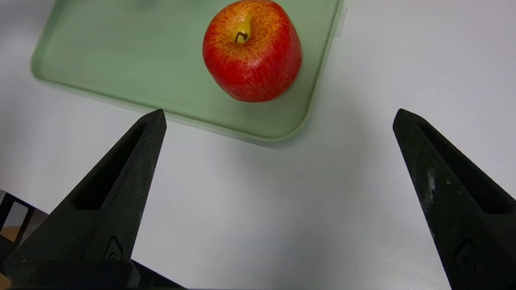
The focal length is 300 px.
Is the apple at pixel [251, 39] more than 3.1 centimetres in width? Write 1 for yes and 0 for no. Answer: 1
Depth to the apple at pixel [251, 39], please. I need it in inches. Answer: Looking through the camera, the apple at pixel [251, 39] is about 8.5 inches away.
